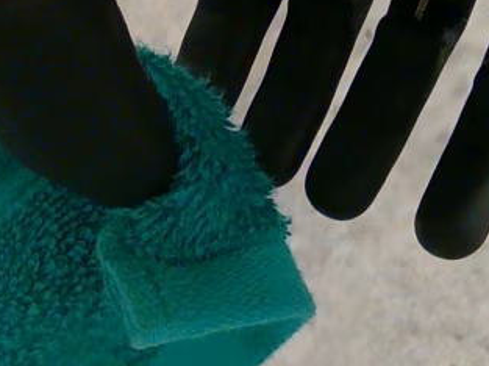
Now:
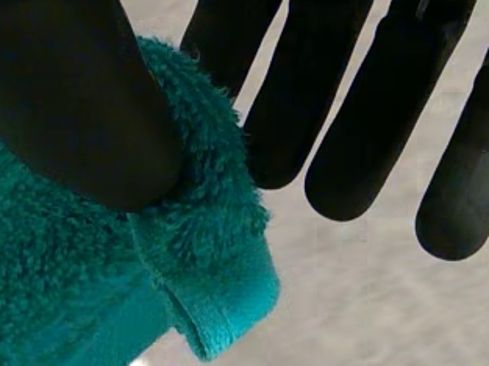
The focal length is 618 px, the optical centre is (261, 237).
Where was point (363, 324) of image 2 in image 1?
out of view
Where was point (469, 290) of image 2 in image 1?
out of view
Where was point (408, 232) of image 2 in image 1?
out of view
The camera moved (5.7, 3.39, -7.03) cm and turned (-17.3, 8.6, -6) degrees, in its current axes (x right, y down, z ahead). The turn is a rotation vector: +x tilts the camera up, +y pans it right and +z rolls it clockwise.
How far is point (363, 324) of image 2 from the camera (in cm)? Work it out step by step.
In image 1: out of view, so can't triangulate
Depth ~ 65.8 cm
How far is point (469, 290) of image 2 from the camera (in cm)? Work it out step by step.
In image 1: out of view, so can't triangulate
Depth ~ 61.8 cm
